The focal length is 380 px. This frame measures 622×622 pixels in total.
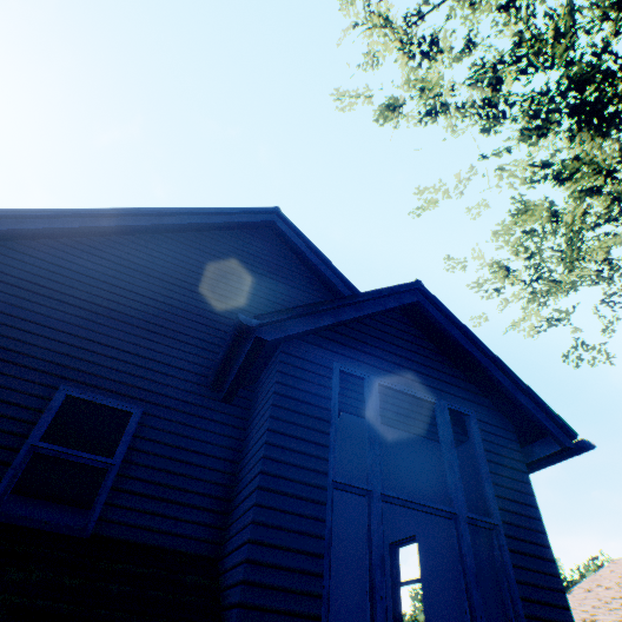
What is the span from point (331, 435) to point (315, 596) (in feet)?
5.48

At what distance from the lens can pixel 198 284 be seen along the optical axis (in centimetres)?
679

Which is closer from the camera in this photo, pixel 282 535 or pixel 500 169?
pixel 282 535

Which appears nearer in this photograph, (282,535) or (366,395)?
(282,535)

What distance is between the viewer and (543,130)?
8.18m

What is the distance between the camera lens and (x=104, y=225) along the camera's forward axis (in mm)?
6182

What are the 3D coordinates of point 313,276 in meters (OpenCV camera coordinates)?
(0.06, -0.73, 8.39)

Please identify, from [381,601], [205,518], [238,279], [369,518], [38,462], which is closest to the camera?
[381,601]

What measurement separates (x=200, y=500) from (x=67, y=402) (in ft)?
30.6

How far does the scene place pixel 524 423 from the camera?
606cm

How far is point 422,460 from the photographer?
27.6 feet

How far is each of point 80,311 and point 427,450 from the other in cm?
739

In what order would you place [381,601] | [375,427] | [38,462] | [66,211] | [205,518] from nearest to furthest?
[381,601] < [205,518] < [375,427] < [66,211] < [38,462]

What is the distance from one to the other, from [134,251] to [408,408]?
572cm

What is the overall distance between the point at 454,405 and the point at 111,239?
6380 mm

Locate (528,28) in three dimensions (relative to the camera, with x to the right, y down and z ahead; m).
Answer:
(5.04, -6.50, 9.40)

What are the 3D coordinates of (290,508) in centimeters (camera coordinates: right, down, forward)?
(-21, 206, 377)

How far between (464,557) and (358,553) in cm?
600

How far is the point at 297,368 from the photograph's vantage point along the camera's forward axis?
16.5ft

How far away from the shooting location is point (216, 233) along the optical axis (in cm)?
790

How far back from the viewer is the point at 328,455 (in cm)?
436

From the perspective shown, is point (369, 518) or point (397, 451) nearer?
point (369, 518)

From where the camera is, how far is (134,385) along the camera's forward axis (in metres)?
5.08
